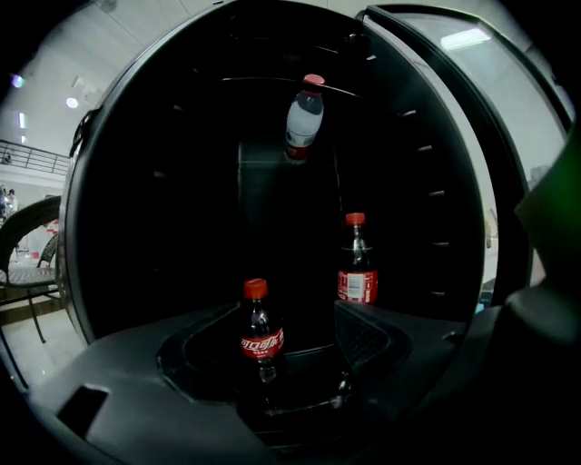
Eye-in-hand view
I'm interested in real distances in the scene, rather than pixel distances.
1. What is the direct line distance between the spot at pixel (270,154) and the spot at pixel (296,113)? Round it. Answer in a sentence.
They're about 17cm apart.
2. depth of the spot at pixel (270,154)
Round it. Tell me briefly.
Close to 36cm.
3. Guess how far the spot at pixel (252,350) is from the lens. Round it. Answer in a sentence.
That's 13cm.
4. From this vantage point, how far off is the spot at pixel (247,207)? Round it. Answer in a sentence.
I'd say 35cm.
5. Give me the range from the camera to the spot at pixel (296,113). Round it. Tell me briefly.
Approximately 20cm.
6. Between the spot at pixel (349,249) and the spot at pixel (259,286), what's closest to the camera? Answer in a sentence.
The nearer one is the spot at pixel (259,286).
7. How much distance separates the camera from the spot at pixel (304,159)? Round it. Answer in a sentence.
Its depth is about 35cm.
